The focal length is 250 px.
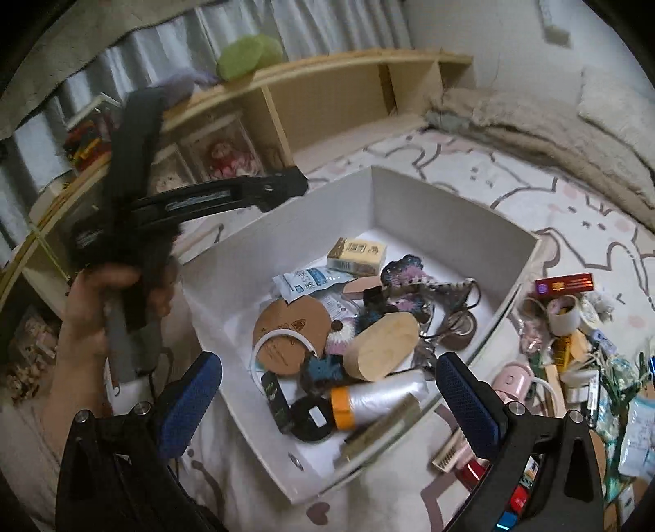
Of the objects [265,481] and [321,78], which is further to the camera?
[321,78]

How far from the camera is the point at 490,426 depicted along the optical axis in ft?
0.190

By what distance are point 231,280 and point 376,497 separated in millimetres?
299

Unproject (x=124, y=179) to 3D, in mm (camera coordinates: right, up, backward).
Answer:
(-116, 58, -99)

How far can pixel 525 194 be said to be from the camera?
1.368 ft

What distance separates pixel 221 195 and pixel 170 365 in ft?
1.047

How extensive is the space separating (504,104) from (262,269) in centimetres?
82.9

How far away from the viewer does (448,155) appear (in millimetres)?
576

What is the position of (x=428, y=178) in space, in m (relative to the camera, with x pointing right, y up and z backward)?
(0.228, 0.240, -0.519)

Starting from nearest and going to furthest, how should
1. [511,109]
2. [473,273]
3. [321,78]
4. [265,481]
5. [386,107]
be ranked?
1. [265,481]
2. [473,273]
3. [511,109]
4. [321,78]
5. [386,107]

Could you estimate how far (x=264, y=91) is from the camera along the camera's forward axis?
417 mm

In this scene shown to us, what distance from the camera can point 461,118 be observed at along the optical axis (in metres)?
0.619

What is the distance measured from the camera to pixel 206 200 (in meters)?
0.120

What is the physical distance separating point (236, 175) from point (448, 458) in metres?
0.681

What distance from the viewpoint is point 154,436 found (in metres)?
0.053

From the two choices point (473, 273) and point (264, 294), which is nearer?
point (473, 273)

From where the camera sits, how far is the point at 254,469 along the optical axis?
0.663ft
